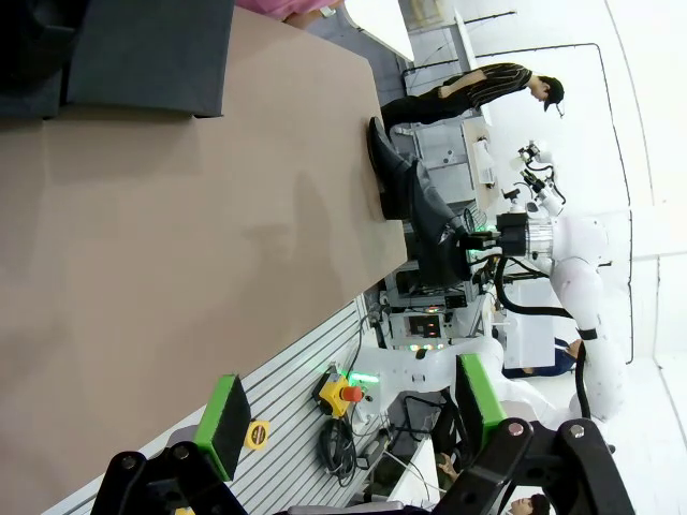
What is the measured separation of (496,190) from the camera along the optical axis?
9.172 feet

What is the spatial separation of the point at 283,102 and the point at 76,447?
0.629 m

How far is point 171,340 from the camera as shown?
43.5 cm

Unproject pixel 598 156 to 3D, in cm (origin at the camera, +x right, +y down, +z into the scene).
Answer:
(261.6, -111.2, 331.6)

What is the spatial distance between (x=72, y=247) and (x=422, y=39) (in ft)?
15.332

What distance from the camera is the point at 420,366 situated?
0.944m

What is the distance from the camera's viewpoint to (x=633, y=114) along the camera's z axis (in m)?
3.022

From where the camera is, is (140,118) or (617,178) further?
(617,178)

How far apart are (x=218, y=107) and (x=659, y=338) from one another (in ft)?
15.850

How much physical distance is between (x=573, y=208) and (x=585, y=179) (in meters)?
0.335

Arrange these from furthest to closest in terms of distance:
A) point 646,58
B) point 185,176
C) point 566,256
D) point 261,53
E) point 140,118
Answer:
point 646,58, point 566,256, point 261,53, point 185,176, point 140,118

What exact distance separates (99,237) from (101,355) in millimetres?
126

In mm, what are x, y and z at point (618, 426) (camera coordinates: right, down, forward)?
(2482, 1470, 2684)

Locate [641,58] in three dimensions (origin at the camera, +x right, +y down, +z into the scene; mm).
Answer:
(3123, -2162, 2806)

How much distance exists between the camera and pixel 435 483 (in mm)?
1233

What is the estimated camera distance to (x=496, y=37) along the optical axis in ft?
11.411

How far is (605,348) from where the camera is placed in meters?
0.687

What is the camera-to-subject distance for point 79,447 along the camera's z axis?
0.307 m

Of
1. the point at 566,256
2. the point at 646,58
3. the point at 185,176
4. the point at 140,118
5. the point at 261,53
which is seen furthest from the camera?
the point at 646,58

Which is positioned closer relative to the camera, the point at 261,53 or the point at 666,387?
the point at 261,53

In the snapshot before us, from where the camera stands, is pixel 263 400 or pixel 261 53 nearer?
pixel 261 53

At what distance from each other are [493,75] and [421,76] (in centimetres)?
188.7

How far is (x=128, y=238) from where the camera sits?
0.395 m
